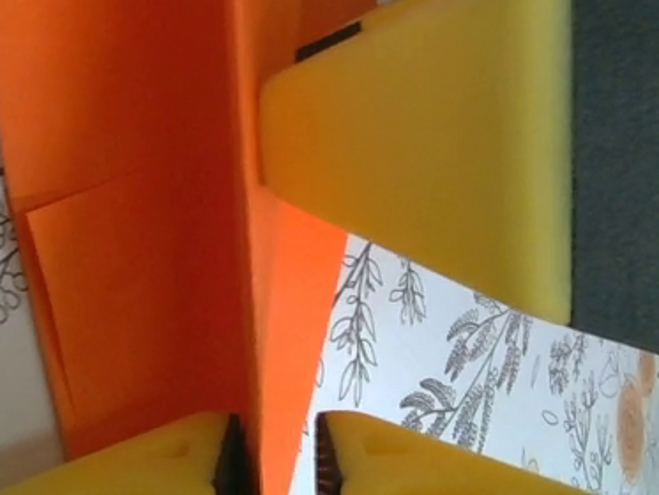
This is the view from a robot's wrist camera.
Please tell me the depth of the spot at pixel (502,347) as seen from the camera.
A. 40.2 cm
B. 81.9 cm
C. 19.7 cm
C.
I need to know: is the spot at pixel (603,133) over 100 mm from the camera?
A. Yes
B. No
B.
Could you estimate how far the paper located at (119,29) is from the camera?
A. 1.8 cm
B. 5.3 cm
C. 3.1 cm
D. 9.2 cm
D.
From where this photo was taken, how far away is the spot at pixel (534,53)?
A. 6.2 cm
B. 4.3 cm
A.
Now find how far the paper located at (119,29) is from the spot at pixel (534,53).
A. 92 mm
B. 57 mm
B.
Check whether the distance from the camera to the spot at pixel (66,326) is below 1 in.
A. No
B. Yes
A.
